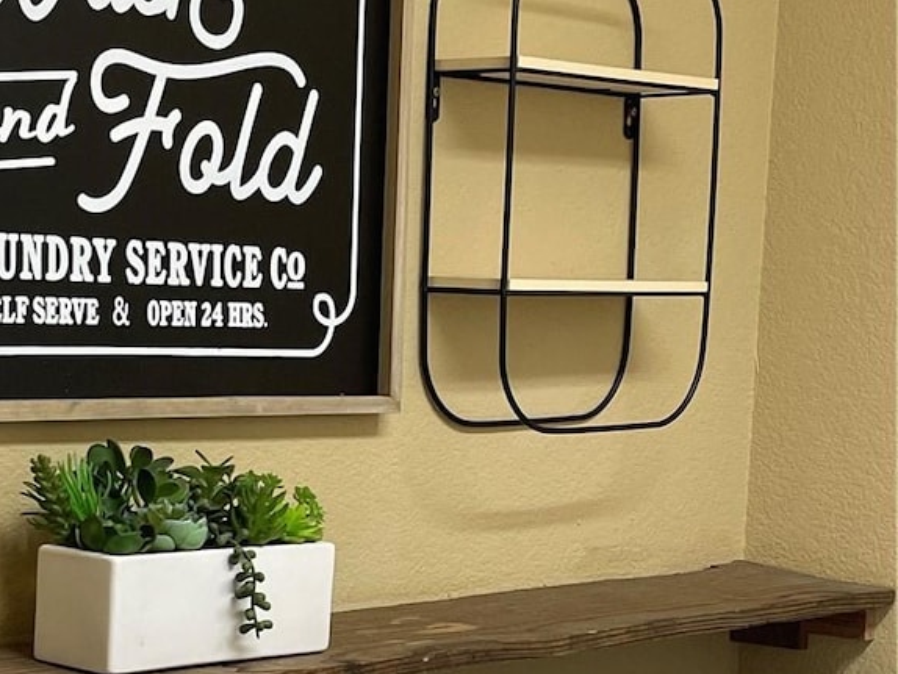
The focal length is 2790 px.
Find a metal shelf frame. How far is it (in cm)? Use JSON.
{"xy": [584, 85], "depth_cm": 272.0}
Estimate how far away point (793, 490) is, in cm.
298.6
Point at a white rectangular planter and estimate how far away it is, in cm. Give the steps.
Location: (177, 607)
Opposite edges: (36, 613), (330, 598)
Size in the image = √((330 − 36)² + (613 − 598)²) = 294 px
Physical size ≈ 23.8 cm
Depth = focal length × physical size ÷ size in the image = 2790 × 23.8 ÷ 294 = 225.9 cm
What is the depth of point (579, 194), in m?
2.77
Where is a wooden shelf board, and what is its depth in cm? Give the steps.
Location: (579, 74)
Opposite edges: (438, 64), (717, 86)
Size in the image = √((717 − 438)² + (86 − 64)²) = 280 px
Physical size ≈ 26.2 cm
Depth = focal length × physical size ÷ size in the image = 2790 × 26.2 ÷ 280 = 261.1 cm
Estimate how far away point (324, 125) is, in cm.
249.6
